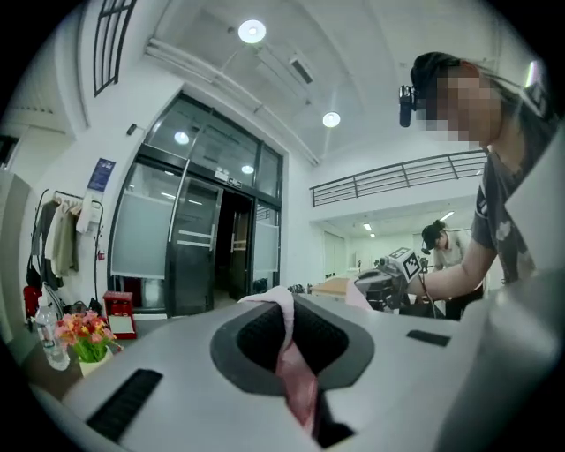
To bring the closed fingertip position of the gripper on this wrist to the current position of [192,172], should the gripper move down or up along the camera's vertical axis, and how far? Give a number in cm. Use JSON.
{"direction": "up", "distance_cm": 107.0}

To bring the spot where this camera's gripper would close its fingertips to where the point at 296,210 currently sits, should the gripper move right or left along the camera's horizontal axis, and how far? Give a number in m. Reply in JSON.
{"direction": "right", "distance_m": 0.295}

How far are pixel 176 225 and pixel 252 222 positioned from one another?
1582 mm

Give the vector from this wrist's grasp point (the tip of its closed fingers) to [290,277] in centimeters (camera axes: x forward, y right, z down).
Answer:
(333.1, 11.9, 129.0)

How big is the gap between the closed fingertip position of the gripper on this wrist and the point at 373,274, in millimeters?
309

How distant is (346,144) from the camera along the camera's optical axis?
4.361 meters

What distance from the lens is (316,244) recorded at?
4698mm

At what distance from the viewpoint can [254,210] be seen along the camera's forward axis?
10.283ft

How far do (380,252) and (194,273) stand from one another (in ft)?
26.794

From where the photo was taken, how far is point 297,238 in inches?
151.60

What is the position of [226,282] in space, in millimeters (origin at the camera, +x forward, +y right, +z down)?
(2972, -1458, 1359)

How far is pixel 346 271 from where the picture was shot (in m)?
6.803

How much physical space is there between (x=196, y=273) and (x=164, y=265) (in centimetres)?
55.4

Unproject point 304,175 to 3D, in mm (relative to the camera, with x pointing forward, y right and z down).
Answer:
(4643, 654, -1904)

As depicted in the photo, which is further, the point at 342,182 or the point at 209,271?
the point at 342,182

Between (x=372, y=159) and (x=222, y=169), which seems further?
(x=372, y=159)

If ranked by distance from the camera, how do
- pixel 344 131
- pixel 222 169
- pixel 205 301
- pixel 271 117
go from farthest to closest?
pixel 344 131 → pixel 271 117 → pixel 222 169 → pixel 205 301

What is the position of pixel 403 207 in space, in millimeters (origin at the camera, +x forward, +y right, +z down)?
(2983, 3229, -544)

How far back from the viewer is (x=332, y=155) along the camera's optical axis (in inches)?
180.90

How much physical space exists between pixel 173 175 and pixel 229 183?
111.5 centimetres

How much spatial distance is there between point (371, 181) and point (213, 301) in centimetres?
507.3

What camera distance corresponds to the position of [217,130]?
2.620 m

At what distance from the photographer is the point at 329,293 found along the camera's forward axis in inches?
55.23

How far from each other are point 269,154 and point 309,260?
3.701 m

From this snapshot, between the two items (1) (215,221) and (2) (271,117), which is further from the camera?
(2) (271,117)

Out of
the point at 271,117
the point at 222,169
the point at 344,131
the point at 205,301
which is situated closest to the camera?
the point at 205,301

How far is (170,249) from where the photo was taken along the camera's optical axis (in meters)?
1.725
